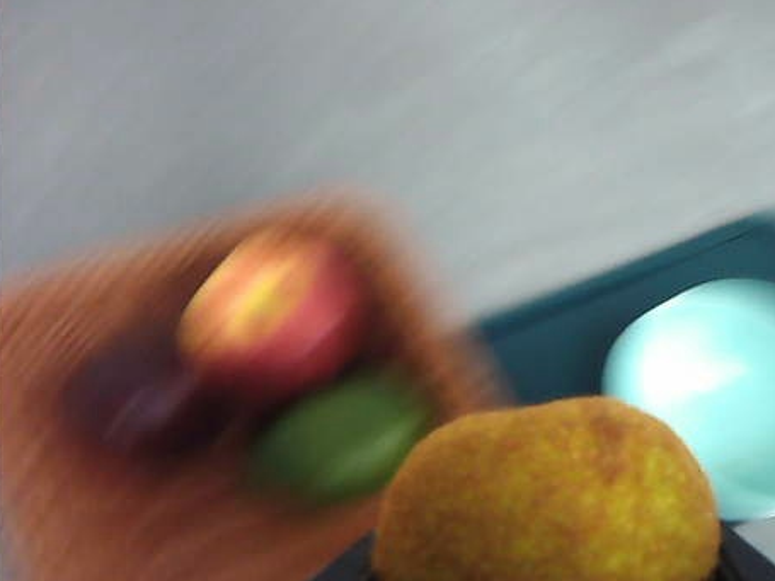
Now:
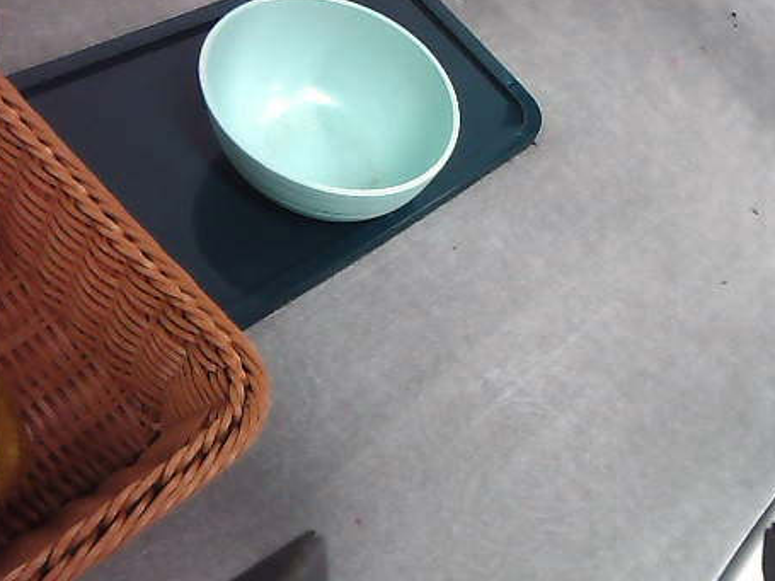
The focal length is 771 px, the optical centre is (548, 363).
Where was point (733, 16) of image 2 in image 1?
out of view
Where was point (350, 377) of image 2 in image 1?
out of view
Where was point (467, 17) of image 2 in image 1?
out of view
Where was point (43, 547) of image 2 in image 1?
out of view
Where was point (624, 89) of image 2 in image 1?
out of view
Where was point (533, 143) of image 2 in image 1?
out of view
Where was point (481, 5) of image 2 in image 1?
out of view
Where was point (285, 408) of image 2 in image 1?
out of view
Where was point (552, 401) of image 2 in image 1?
out of view
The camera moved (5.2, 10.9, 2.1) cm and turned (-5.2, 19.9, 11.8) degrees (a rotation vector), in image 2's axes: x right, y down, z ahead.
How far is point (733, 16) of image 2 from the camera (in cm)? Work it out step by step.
Match in image 1: out of view, so can't triangulate
Estimated depth ≈ 63.0 cm
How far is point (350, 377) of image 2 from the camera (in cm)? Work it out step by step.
Match in image 1: out of view, so can't triangulate
Estimated depth ≈ 37.5 cm
